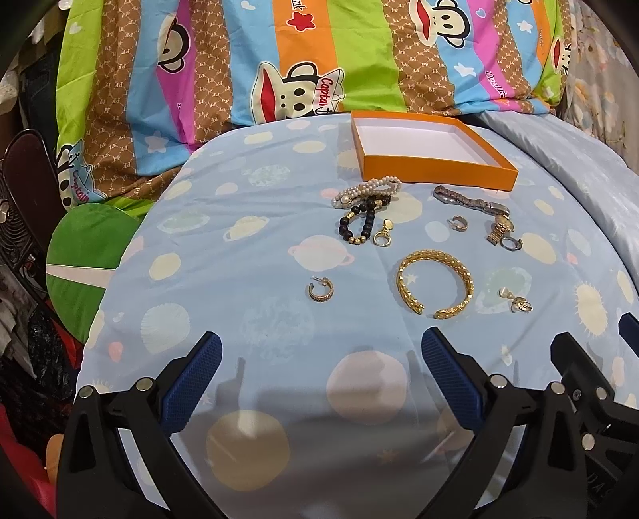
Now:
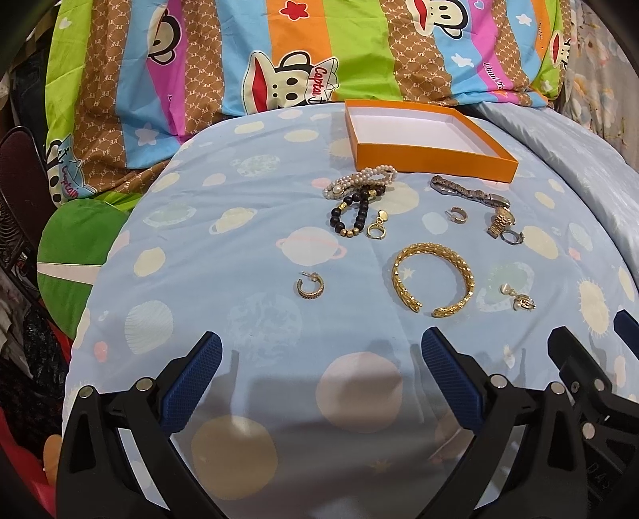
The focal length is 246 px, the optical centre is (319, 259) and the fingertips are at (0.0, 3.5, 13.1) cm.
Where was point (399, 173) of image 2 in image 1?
[404, 183]
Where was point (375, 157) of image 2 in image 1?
[381, 168]
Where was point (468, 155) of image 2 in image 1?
[470, 165]
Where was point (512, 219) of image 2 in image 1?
[512, 226]
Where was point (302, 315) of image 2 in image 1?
[314, 317]
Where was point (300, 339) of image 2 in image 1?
[313, 338]
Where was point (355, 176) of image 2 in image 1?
[362, 187]
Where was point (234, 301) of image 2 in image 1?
[249, 304]
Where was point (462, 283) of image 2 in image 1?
[462, 287]
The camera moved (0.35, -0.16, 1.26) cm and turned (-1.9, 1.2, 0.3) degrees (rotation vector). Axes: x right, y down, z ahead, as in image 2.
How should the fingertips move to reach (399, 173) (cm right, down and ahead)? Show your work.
In image 1: (404, 183)
Lens distortion: small
With the camera's turn undone = (404, 183) rotated by (1.9, -1.2, -0.3) degrees = (399, 174)
Disparity in y = 174 - 173 = 1 px, too small to triangulate
Estimated depth: about 24.2 cm
Right of the camera: about 8.6 cm
Down from the camera: about -9.2 cm
Offset = (right, down, depth) - fingertips = (8.6, -9.2, 24.2) - (0.0, 3.5, 13.1) = (8.6, -12.7, 11.1) cm
Between the fingers? no
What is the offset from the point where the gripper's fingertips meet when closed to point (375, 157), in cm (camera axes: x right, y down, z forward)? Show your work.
In image 1: (381, 168)
Lens distortion: small
With the camera's turn undone = (381, 168) rotated by (1.9, -1.2, -0.3) degrees = (376, 159)
Disparity in y = 159 - 157 = 2 px, too small to triangulate
Estimated depth: about 23.2 cm
Right of the camera: about 5.8 cm
Down from the camera: about -10.4 cm
Offset = (right, down, depth) - fingertips = (5.8, -10.4, 23.2) - (0.0, 3.5, 13.1) = (5.8, -13.9, 10.1) cm
Between the fingers? no
